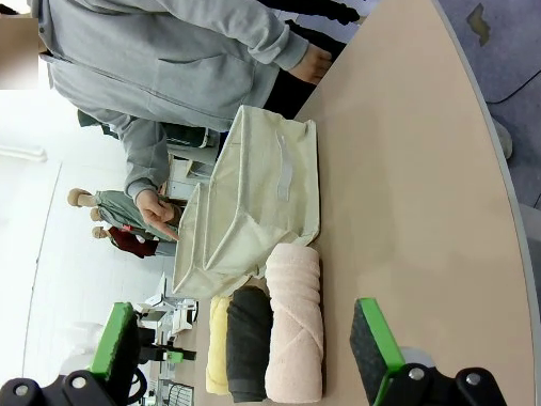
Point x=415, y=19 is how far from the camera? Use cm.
Approx. 43.1 cm.
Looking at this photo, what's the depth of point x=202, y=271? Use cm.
Approx. 79.8 cm.
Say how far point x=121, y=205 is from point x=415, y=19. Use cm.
Approx. 232.6 cm.
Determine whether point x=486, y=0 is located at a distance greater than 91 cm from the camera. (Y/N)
Y.
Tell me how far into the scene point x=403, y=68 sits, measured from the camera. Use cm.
Approx. 44.4 cm.
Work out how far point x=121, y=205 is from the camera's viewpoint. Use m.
Approx. 2.426 m.
